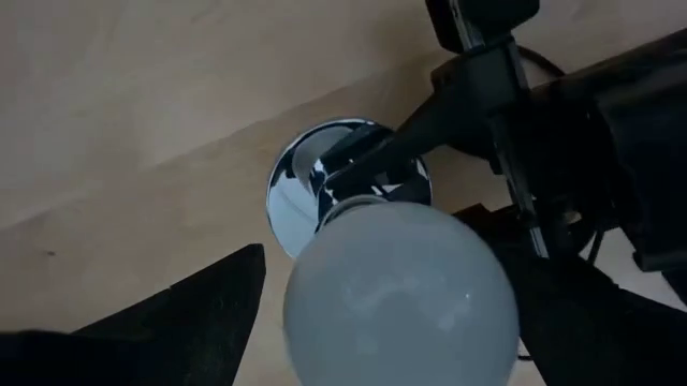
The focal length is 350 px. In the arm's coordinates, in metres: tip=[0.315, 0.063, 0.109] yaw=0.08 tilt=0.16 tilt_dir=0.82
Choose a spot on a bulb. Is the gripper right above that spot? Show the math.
Bulb: pixel (402, 311)
Where the gripper would land: (379, 254)
Gap right in the picture ≈ -0.001 m
Gap up in the picture ≈ -0.001 m
Picture right, in the arm's axes = (cos(yaw), sin(yaw)) = (cos(0.08), sin(0.08)) = (0.997, 0.080)
Picture up, in the arm's axes = (-sin(yaw), cos(yaw)) = (-0.080, 0.997)
Move = gap right × picture right + gap up × picture up = -0.001 × (0.997, 0.080) + (-0.001) × (-0.080, 0.997) = (-0.001, -0.001) m
Target = tip + move = (0.315, 0.063) + (-0.001, -0.001) = (0.314, 0.062) m
Length of the move = √((-0.001)² + (-0.001)²) = 0.001 m
Lined up (within 0.02 m)? 0.001 < 0.02, so yes
